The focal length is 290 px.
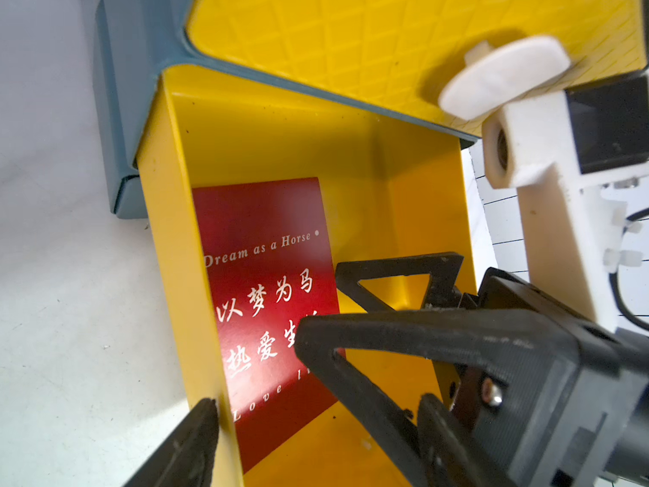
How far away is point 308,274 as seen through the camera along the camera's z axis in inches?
6.50

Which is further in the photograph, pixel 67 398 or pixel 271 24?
pixel 67 398

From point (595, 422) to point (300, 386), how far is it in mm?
119

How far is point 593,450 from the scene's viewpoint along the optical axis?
8.0 cm

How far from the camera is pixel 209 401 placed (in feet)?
0.29

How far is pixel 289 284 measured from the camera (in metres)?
0.15

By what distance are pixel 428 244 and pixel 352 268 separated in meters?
0.07

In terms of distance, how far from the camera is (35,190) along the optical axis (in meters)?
0.15

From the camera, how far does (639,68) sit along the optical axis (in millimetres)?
119

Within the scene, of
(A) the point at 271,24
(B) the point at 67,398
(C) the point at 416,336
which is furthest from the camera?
(B) the point at 67,398

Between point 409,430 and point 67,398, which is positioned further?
point 67,398

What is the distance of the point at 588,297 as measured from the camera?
0.11 meters

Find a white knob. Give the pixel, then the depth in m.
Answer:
(503, 75), 0.093 m

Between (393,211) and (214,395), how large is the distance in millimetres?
184

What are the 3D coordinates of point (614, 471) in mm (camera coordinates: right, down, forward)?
(99, 73, 105)

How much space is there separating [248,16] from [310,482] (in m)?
0.18

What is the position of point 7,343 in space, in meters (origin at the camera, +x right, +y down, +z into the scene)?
(-0.158, 0.047, 0.134)

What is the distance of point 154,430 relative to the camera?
170 millimetres
